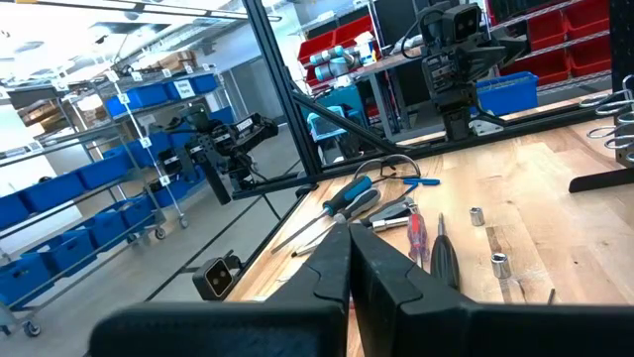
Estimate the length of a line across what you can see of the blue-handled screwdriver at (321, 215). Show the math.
Actual span: about 24.0 cm
Edge pixels: (273, 253), (369, 178)
Apparent span = sqrt((369 - 273)^2 + (253 - 178)^2) = 122 px
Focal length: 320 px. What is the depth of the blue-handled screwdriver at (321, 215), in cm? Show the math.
Distance = focal length * actual span / apparent span = 320 * 24.0 / 122 = 63.0 cm
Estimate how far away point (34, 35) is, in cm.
352.0
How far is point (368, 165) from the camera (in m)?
0.77
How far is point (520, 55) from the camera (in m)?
0.47
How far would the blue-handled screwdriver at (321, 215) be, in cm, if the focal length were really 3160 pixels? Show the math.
Distance = focal length * actual span / apparent span = 3160 * 24.0 / 122 = 621.6 cm
